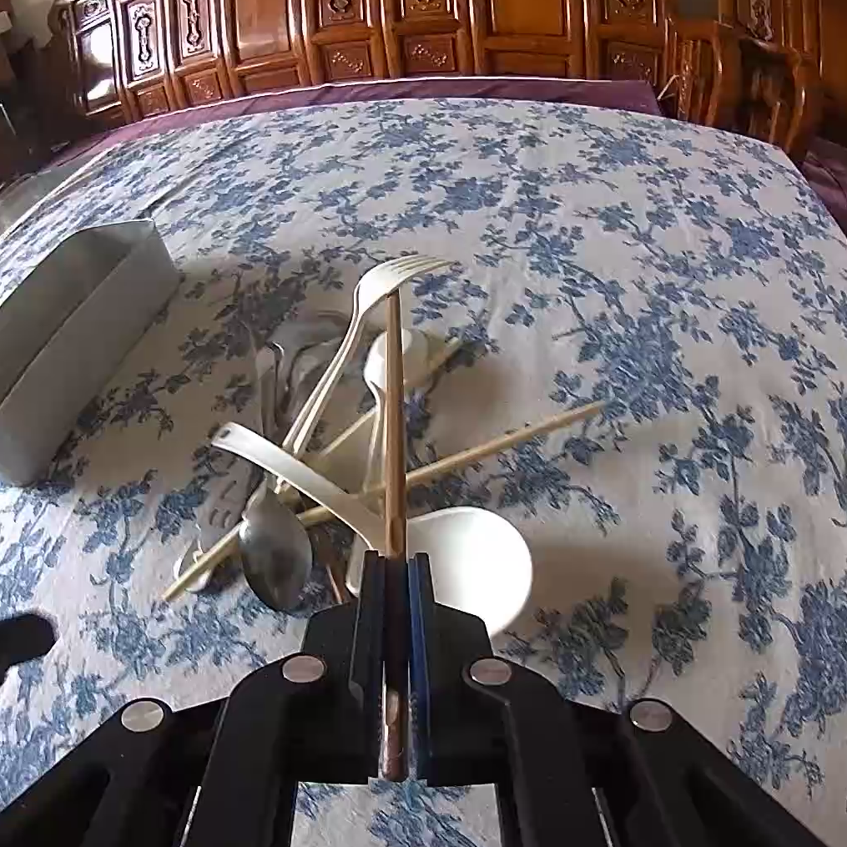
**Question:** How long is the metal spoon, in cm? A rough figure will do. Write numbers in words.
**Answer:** five centimetres

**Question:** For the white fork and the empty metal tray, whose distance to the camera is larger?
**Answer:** the empty metal tray

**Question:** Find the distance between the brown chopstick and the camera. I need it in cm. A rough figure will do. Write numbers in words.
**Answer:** eighteen centimetres

